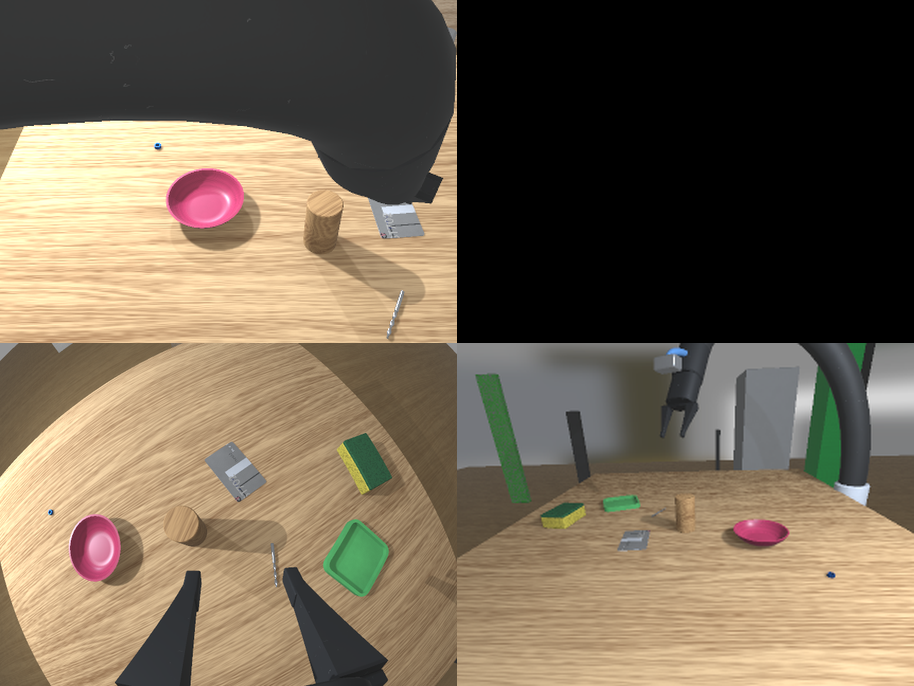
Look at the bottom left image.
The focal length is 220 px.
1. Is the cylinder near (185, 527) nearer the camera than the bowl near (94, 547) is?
yes
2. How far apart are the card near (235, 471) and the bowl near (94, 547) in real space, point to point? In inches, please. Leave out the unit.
9.9
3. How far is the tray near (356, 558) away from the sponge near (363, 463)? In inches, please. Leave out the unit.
5.7
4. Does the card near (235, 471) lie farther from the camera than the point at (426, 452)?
no
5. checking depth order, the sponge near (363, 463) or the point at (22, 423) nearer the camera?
sponge near (363, 463)
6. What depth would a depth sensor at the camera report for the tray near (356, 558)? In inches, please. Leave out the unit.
11.5
